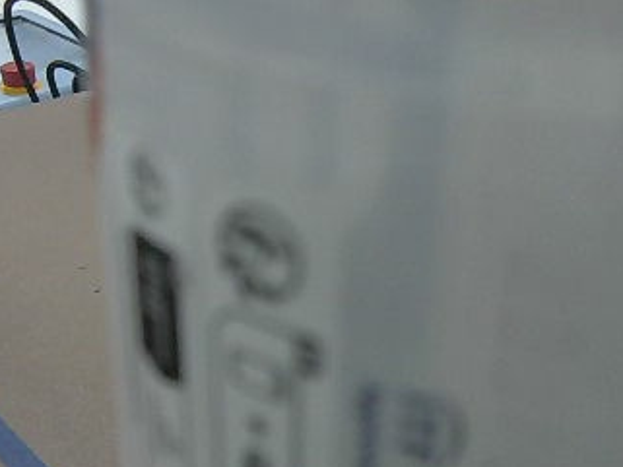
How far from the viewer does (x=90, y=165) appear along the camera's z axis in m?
0.502

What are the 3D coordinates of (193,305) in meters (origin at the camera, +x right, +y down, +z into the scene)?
(-0.014, 0.009, 0.108)

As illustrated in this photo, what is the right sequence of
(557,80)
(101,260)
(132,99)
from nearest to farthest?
(557,80), (132,99), (101,260)

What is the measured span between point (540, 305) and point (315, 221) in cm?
2.5

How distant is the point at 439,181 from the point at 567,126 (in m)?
0.013

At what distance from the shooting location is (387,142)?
90 millimetres

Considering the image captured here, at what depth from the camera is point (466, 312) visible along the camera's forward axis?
0.090 meters

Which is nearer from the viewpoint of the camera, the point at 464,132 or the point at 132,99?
the point at 464,132

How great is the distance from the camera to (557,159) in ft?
0.280

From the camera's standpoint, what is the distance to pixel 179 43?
103mm

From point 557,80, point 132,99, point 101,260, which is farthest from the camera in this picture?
point 101,260

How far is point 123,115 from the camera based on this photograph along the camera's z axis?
113 millimetres

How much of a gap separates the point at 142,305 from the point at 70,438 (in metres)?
0.214

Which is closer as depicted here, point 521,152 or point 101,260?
point 521,152

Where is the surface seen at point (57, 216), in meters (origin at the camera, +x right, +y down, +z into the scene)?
(-0.126, -0.009, 0.453)

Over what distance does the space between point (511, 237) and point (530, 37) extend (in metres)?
0.019

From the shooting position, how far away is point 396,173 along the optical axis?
0.295ft

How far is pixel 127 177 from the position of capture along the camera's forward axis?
0.376 ft

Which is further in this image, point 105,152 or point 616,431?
point 105,152

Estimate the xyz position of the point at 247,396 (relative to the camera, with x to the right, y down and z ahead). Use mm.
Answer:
(-7, 19, 104)

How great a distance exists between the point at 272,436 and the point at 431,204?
0.111ft

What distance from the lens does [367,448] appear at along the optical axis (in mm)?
96
